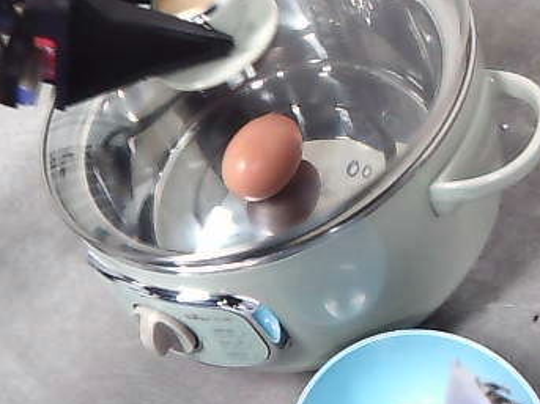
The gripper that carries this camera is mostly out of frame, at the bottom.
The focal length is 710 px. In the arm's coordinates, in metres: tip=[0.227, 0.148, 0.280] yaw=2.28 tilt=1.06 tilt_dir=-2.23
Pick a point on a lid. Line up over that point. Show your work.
Lid: at (361, 24)
Going straight down, the gripper lands: below the image
Offset right in the image ≈ 0.039 m
Offset up in the image ≈ 0.304 m
Image right, in the arm's axes = (cos(yaw), sin(yaw)) = (cos(2.28), sin(2.28)) = (-0.651, 0.759)
Image up, in the arm's axes = (-sin(yaw), cos(yaw)) = (-0.759, -0.651)
Move = offset right × image right + offset up × image up = 0.039 × (-0.651, 0.759) + 0.304 × (-0.759, -0.651) = (-0.256, -0.168) m
Goal = tip + move = (0.227, 0.148) + (-0.256, -0.168) = (-0.029, -0.020) m
Length of the move = √((-0.256)² + (-0.168)²) = 0.306 m
Lined up before the move (within 0.02 m)? 0.306 ≥ 0.02, so no
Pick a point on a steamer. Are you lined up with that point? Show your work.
Steamer: at (391, 247)
Going straight down, the gripper lands: below the image
Offset right in the image ≈ 0.034 m
Offset up in the image ≈ 0.145 m
Image right, in the arm's axes = (cos(yaw), sin(yaw)) = (cos(2.28), sin(2.28)) = (-0.651, 0.759)
Image up, in the arm's axes = (-sin(yaw), cos(yaw)) = (-0.759, -0.651)
Move = offset right × image right + offset up × image up = 0.034 × (-0.651, 0.759) + 0.145 × (-0.759, -0.651) = (-0.132, -0.069) m
Goal = tip + move = (0.227, 0.148) + (-0.132, -0.069) = (0.095, 0.079) m
Length of the move = √((-0.132)² + (-0.069)²) = 0.149 m
Lined up (within 0.02 m)? 0.149 ≥ 0.02, so no
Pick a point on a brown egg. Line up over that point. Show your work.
Brown egg: at (262, 154)
Going straight down, the gripper lands: below the image
Offset right in the image ≈ -0.030 m
Offset up in the image ≈ 0.242 m
Image right, in the arm's axes = (cos(yaw), sin(yaw)) = (cos(2.28), sin(2.28)) = (-0.651, 0.759)
Image up, in the arm's axes = (-sin(yaw), cos(yaw)) = (-0.759, -0.651)
Move = offset right × image right + offset up × image up = -0.030 × (-0.651, 0.759) + 0.242 × (-0.759, -0.651) = (-0.164, -0.180) m
Goal = tip + move = (0.227, 0.148) + (-0.164, -0.180) = (0.063, -0.032) m
Length of the move = √((-0.164)² + (-0.180)²) = 0.244 m
Lined up before the move (within 0.02 m)? 0.244 ≥ 0.02, so no
